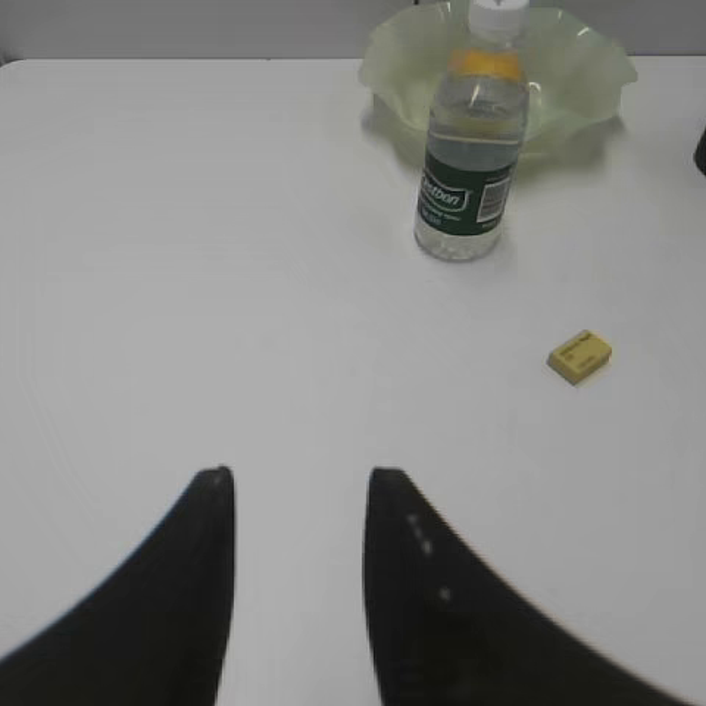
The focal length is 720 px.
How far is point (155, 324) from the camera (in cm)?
46.6
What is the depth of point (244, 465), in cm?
39.4
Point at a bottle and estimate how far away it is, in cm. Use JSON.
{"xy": [480, 106], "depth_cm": 42.2}
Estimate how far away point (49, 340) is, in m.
0.457
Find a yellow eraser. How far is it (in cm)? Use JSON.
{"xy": [584, 353], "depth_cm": 43.1}
